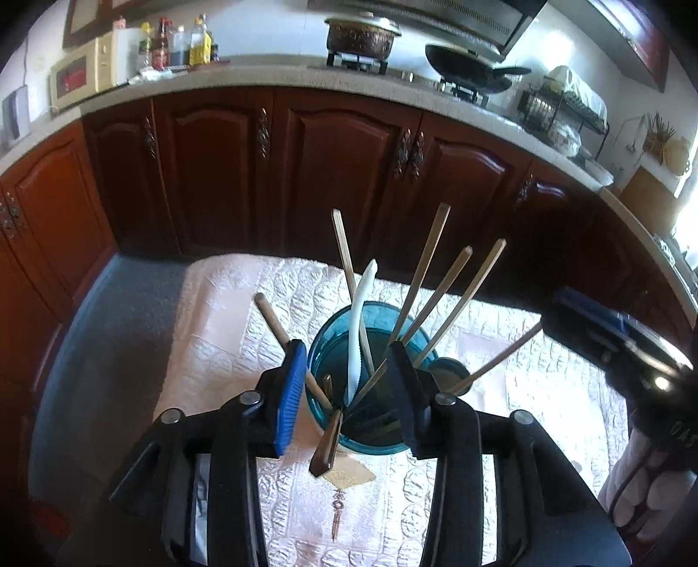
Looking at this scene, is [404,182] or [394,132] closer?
[394,132]

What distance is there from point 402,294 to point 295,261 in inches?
6.32

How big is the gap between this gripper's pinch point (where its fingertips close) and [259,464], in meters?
0.218

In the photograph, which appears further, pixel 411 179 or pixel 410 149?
pixel 411 179

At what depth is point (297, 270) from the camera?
375mm

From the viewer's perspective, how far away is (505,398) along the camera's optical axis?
0.347 meters

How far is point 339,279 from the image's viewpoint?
1.234 feet

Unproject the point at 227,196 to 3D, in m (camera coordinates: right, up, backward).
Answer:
(-0.395, 0.302, -0.810)

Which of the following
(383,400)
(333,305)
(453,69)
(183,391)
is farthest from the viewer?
(453,69)

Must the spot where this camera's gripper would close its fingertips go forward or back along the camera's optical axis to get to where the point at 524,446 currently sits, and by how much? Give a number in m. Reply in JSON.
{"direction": "back", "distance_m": 0.077}

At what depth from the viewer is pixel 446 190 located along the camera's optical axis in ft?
2.612

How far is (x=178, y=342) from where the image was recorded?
32.1 cm

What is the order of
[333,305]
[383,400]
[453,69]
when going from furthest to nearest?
[453,69], [333,305], [383,400]

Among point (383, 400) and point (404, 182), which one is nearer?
point (383, 400)

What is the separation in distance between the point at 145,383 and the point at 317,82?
1.076m

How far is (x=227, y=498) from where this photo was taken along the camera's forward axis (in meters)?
0.042

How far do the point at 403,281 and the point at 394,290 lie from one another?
0.744 m

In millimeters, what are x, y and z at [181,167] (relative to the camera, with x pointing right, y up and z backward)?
(-543, 395, -715)

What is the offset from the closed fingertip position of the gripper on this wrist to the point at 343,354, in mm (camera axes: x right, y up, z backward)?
(0, -26, -107)

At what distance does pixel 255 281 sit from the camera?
359 millimetres

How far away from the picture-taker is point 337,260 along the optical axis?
3.371 ft

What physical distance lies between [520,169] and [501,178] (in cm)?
8.2

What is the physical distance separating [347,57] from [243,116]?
1.465 feet

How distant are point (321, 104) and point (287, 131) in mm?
126

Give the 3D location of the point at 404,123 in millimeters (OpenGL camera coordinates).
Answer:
(166, 456, -642)

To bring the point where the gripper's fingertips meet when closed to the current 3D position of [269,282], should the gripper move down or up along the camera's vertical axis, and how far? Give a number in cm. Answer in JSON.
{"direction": "up", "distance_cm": 4.0}

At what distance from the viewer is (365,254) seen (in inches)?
39.59
